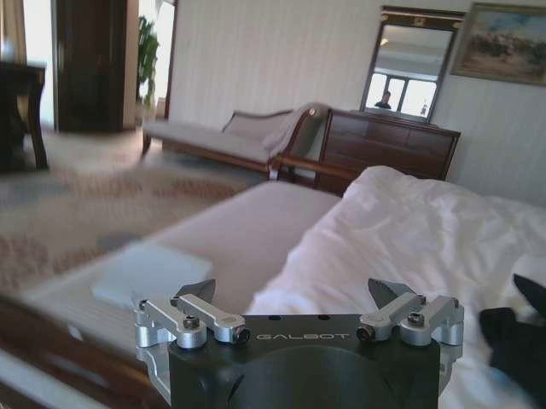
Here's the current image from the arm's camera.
Tell me the distance between the camera and the T-shirt at pixel <512, 342>.
[A] 0.37 m
[B] 0.13 m
[C] 0.64 m
[D] 0.22 m

[A] 0.37 m

please estimate depth for the spot at <361, 220>
[A] 2.13 m
[B] 0.76 m
[C] 1.27 m

[B] 0.76 m

At what distance from the camera does the spot at <224, 198> appear?
[A] 2.77 m
[B] 1.74 m

[A] 2.77 m

Tell me how far into the scene the spot at <69, 93> sits, measured from the camera.
[A] 1.17 m
[B] 2.10 m
[C] 0.66 m
[D] 3.75 m

[D] 3.75 m

I want to know how far the spot at <307, 192> is from the camera.
[A] 1.67 m
[B] 3.31 m
[C] 0.42 m
[D] 0.84 m

[A] 1.67 m

How far away from the viewer does the spot at <461, 103> sit?
[A] 5.60 m
[B] 1.72 m
[C] 3.11 m

[C] 3.11 m

What's the camera depth reading for the spot at <44, 58>?
[A] 6.25 m
[B] 1.99 m
[C] 3.53 m
[D] 1.12 m

[C] 3.53 m

